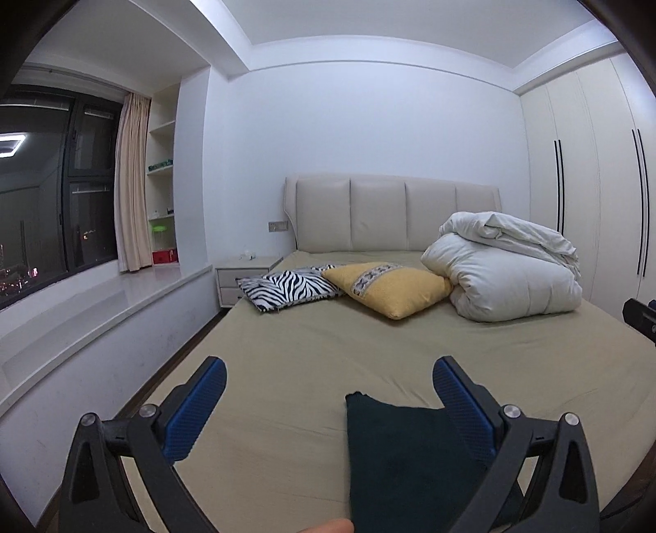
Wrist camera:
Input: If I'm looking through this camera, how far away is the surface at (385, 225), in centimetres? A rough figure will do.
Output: 186
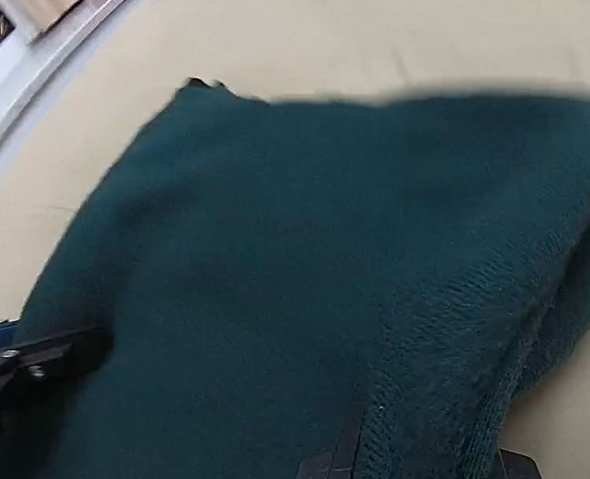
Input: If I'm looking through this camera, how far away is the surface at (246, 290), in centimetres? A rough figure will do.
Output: 20
